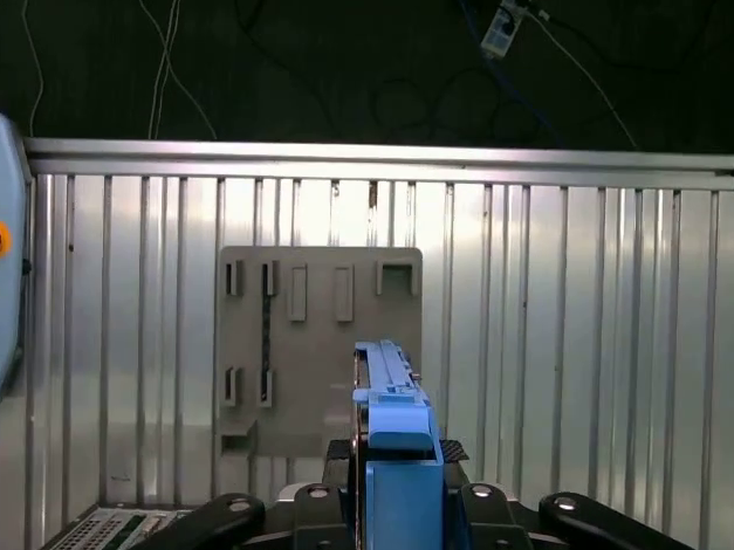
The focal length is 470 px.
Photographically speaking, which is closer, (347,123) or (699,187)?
(699,187)

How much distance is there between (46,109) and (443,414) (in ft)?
4.795

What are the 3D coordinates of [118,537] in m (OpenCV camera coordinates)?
(-0.227, 0.241, 0.414)

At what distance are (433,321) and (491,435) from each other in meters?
0.135

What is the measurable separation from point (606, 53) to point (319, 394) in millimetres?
1363

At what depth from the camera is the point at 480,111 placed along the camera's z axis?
1324 millimetres

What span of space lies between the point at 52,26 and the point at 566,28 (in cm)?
148.3

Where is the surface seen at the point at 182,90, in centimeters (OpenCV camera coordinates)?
(-53.2, -53.0, 132.8)

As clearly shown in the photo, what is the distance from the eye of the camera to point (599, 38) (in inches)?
52.59

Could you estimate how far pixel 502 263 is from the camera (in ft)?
1.606

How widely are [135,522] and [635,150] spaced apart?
146.6cm

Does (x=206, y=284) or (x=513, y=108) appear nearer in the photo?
(x=206, y=284)

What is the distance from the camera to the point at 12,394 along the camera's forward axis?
0.483m

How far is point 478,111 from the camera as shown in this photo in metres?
1.324

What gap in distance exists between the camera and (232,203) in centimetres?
48.6

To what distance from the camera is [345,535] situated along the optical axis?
9.1 cm

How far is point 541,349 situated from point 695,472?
0.688 ft

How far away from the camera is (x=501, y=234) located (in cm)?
48.9

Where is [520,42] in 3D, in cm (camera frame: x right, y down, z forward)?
(43.7, -66.2, 132.9)

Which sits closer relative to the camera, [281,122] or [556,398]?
[556,398]

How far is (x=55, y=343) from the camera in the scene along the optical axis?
483 mm
